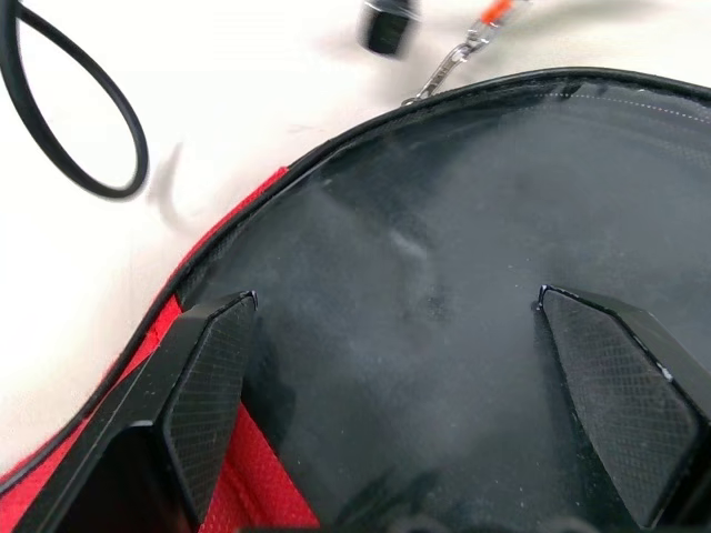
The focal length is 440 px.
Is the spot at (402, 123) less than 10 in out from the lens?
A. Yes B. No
A
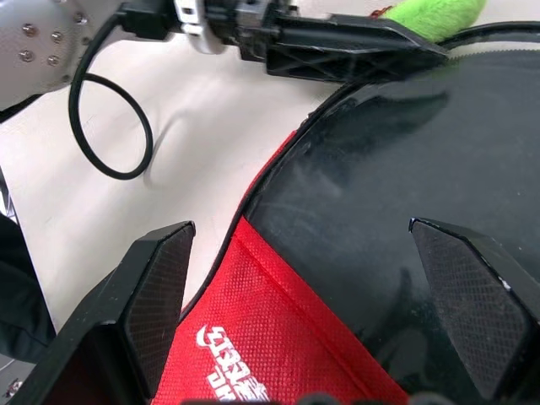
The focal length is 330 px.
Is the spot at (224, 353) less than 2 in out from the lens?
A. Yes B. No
B
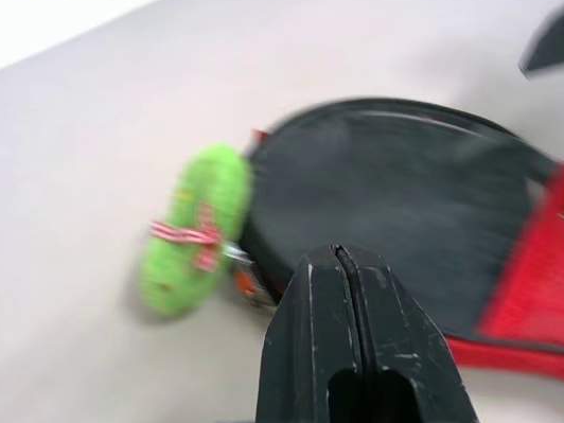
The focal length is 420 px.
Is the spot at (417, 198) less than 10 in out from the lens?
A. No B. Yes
B
